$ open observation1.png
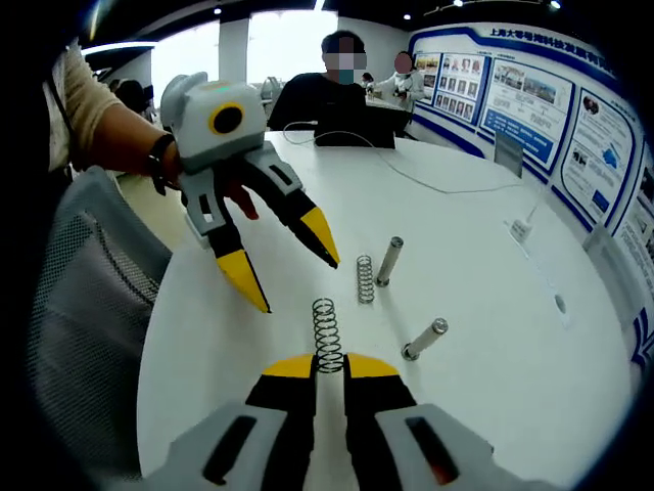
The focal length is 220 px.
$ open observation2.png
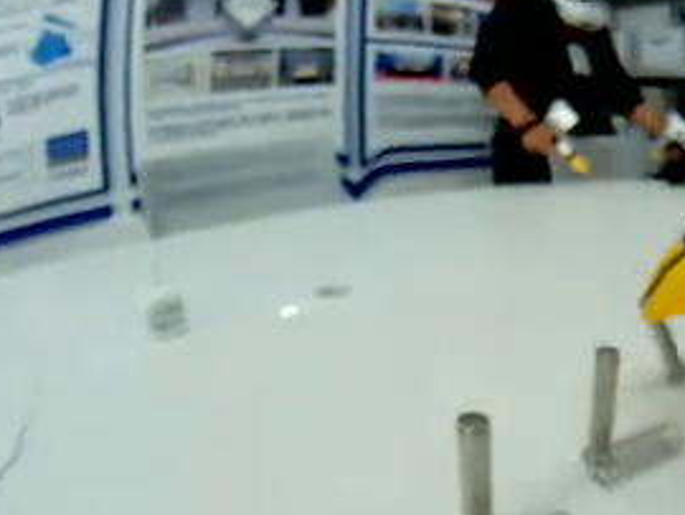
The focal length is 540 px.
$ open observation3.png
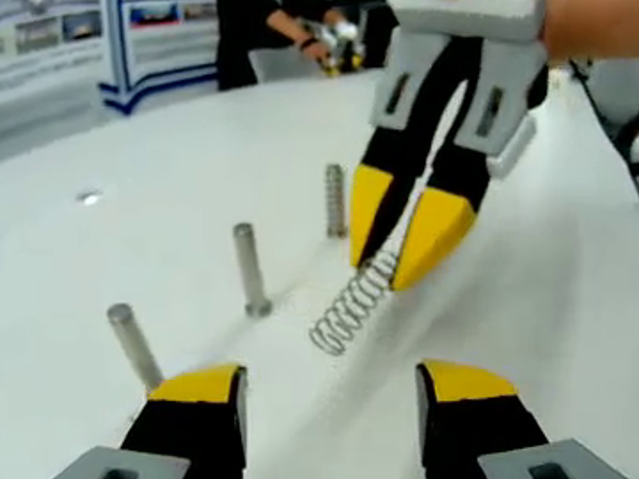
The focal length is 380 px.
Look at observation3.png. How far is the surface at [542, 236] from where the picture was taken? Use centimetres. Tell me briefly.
The camera depth at the surface at [542, 236] is 27.1 cm.
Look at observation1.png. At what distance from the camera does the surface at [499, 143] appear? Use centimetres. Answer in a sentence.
Relative to the camera, the surface at [499, 143] sits at a depth of 118.1 cm.
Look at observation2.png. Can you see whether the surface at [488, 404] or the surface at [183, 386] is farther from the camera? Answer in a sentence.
Of the surface at [488, 404] and the surface at [183, 386], the camera is farther from the surface at [183, 386].
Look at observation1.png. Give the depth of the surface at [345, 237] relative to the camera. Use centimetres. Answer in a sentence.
The estimated depth of the surface at [345, 237] from the camera is 26.6 cm.
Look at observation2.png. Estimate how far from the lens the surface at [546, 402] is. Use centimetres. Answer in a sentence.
The z-distance from the camera to the surface at [546, 402] is 28.3 cm.
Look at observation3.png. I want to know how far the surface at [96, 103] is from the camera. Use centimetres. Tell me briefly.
The camera depth at the surface at [96, 103] is 90.6 cm.
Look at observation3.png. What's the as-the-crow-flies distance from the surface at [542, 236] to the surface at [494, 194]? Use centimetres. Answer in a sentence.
The distance from the surface at [542, 236] to the surface at [494, 194] is 8.9 cm.
